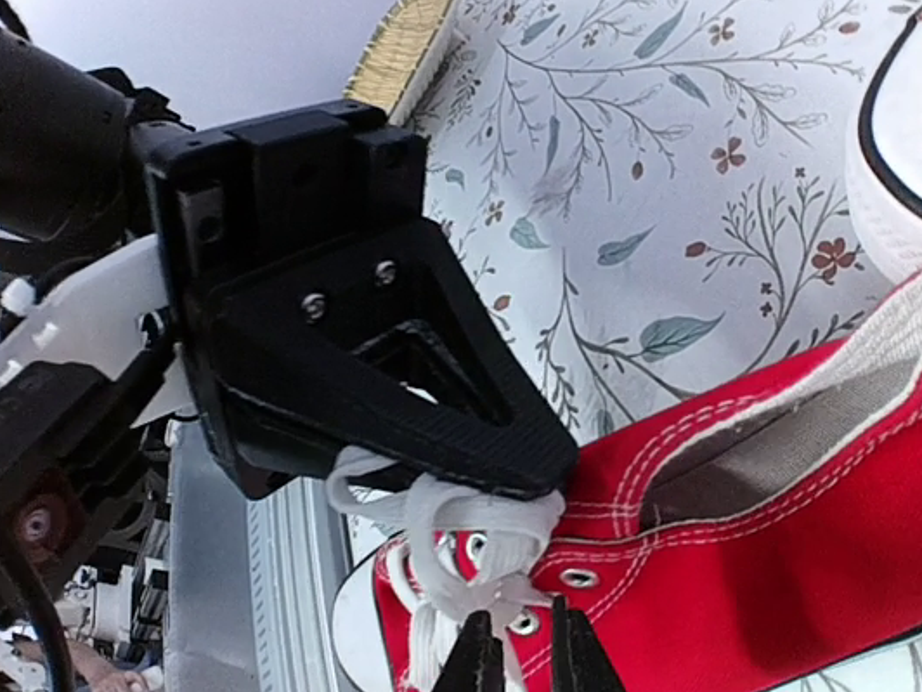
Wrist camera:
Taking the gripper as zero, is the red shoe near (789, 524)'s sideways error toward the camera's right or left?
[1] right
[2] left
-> [1] right
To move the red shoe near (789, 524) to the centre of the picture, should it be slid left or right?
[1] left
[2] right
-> [1] left
